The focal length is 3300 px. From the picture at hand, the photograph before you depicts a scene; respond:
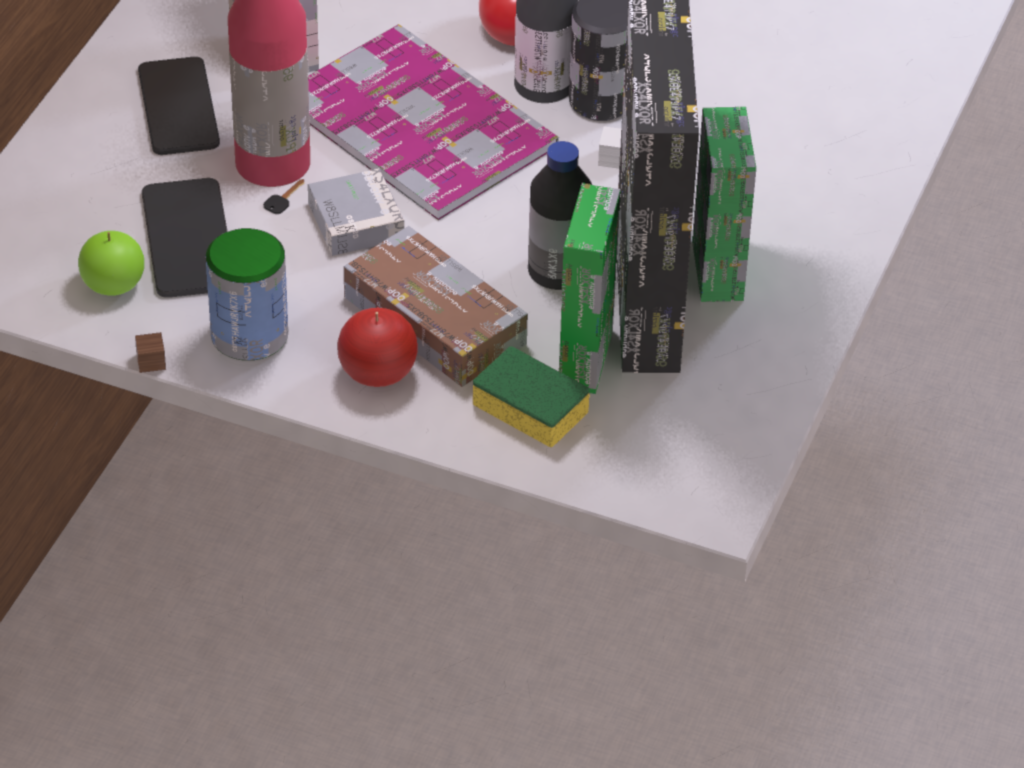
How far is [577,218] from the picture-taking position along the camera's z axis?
9.858 feet

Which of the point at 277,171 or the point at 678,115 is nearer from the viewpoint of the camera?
the point at 678,115

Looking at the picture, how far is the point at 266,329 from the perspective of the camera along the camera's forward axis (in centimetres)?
309.9

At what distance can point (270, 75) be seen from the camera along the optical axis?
3.197 metres

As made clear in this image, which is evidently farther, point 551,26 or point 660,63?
point 551,26

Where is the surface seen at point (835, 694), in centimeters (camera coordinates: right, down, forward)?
(38.1, 36.6, 388.7)

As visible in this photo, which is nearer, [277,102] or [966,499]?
[277,102]

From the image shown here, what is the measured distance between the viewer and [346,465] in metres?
4.131

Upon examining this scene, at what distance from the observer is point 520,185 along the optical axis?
330.8 centimetres

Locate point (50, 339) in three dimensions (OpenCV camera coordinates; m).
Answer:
(-0.439, -0.042, 3.142)

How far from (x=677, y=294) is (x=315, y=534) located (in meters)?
1.105

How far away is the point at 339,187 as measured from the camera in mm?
3260

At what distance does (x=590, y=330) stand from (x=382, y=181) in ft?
1.099

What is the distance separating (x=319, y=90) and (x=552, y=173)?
0.367m

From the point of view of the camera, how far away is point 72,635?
3.928m

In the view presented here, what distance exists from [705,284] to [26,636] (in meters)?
1.140

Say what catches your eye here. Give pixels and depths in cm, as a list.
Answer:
- can (598, 58): 331.6 cm
- cube (150, 352): 309.6 cm

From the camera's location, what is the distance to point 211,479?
4110 millimetres
